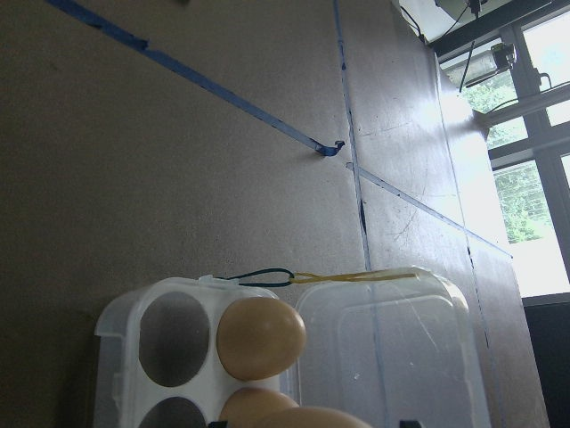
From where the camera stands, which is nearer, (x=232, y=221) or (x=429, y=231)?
(x=232, y=221)

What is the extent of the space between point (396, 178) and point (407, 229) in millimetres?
70

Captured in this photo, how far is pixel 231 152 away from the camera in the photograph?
305 millimetres

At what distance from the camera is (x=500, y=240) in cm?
102.8

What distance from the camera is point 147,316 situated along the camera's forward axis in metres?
0.213

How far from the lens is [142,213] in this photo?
23.3 centimetres

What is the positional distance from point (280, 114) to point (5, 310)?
0.263 m

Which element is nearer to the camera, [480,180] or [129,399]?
[129,399]

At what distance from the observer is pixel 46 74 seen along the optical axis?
0.208 meters

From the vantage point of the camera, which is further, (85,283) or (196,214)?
(196,214)

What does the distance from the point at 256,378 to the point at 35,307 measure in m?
0.110

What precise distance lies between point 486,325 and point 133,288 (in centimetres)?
70.0

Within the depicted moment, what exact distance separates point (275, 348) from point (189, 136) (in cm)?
14.9

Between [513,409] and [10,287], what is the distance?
83.9 cm

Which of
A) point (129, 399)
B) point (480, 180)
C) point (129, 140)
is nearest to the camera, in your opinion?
point (129, 399)

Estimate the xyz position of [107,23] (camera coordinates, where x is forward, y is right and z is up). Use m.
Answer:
(0.245, -0.106, 0.114)

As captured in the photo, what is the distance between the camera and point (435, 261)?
0.603 meters

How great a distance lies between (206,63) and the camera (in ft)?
1.009

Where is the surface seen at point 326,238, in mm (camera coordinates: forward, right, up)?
(382, 38, -20)

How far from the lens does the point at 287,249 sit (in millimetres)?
330

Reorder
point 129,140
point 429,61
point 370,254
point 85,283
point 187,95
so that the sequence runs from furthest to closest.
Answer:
point 429,61
point 370,254
point 187,95
point 129,140
point 85,283

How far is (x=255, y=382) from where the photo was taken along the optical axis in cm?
22.0

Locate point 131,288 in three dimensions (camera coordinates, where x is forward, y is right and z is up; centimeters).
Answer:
(21.6, -8.0, -3.7)
